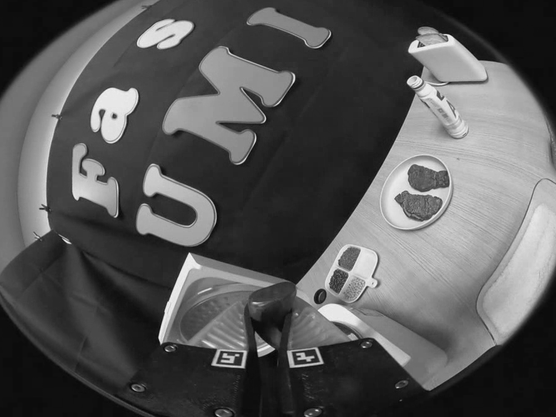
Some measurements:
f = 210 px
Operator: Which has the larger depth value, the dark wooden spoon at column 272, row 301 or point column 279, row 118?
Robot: Point column 279, row 118 is the farther one.
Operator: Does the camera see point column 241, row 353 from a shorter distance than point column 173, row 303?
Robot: yep
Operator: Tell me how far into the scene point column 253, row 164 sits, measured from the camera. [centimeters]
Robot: It's 60.1 cm away.
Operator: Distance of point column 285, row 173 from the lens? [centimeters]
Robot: 62.4 cm.
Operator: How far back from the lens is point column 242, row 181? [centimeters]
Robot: I'd say 62.3 cm.
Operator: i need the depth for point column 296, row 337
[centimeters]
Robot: The depth is 8.4 cm.
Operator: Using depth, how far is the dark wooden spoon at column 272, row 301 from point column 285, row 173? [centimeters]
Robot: They're about 55.2 cm apart.
